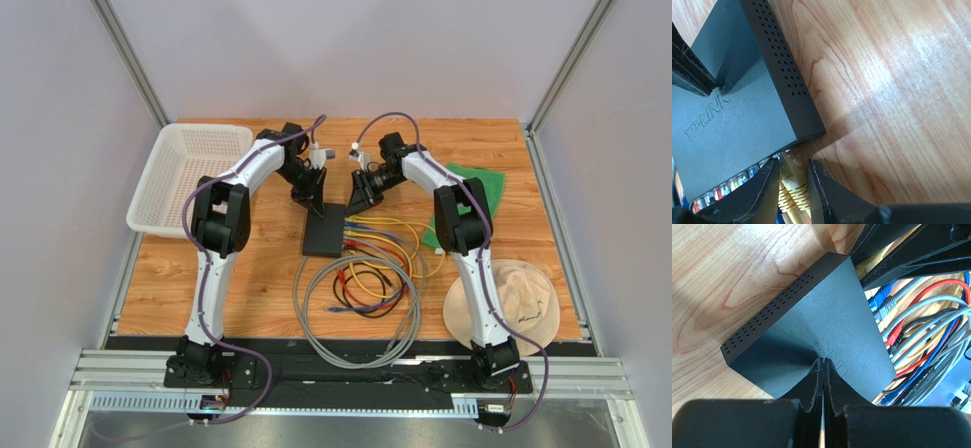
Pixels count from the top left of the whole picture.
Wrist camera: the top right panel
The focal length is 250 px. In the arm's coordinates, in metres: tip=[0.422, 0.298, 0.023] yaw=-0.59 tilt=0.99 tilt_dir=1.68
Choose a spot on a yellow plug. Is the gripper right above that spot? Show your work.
Yellow plug: pixel (793, 186)
Where the gripper would land: (795, 164)
Error right in the picture ≈ 0.004 m
Error up in the picture ≈ -0.011 m
Picture right, in the arm's axes = (cos(yaw), sin(yaw)) = (cos(-0.59), sin(-0.59)) = (0.831, -0.556)
Picture up, in the arm's axes = (-sin(yaw), cos(yaw)) = (0.556, 0.831)
Move = error right × picture right + error up × picture up = 0.004 × (0.831, -0.556) + (-0.011) × (0.556, 0.831) = (-0.003, -0.011) m
Goal = tip + move = (0.422, 0.298) + (-0.003, -0.011) = (0.419, 0.287) m
Length of the move = √((-0.003)² + (-0.011)²) = 0.011 m
Lined up (within 0.02 m)? 0.011 < 0.02, so yes
